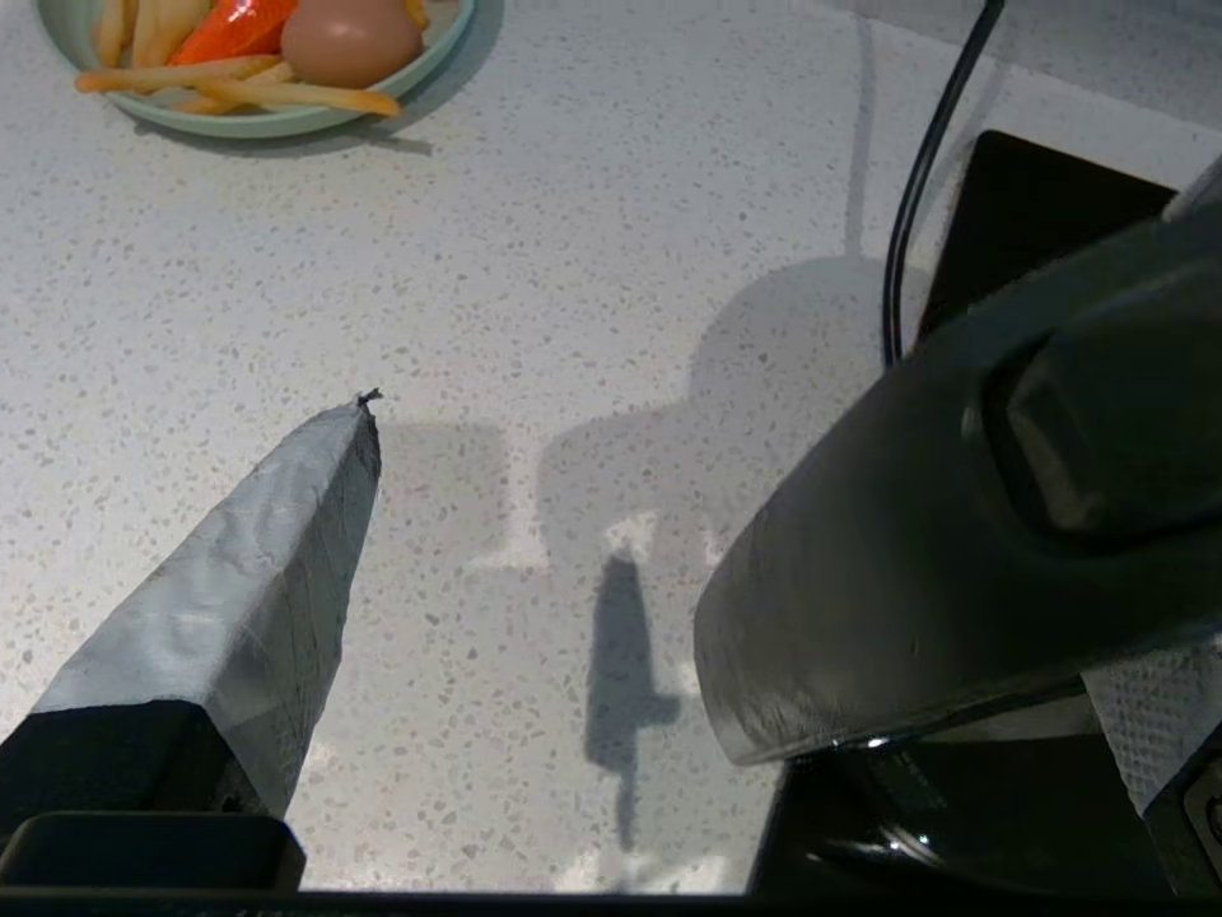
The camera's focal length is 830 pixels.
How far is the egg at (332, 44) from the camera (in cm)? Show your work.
Physical span ~ 6.0 cm
Edges: (281, 44), (424, 44)
Apparent span = 424 - 281 = 143 px
Depth = focal length * physical span / apparent span = 830 * 6.0 / 143 = 34.8 cm
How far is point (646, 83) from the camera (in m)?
0.401
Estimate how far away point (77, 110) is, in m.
0.372
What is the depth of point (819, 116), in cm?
40.0
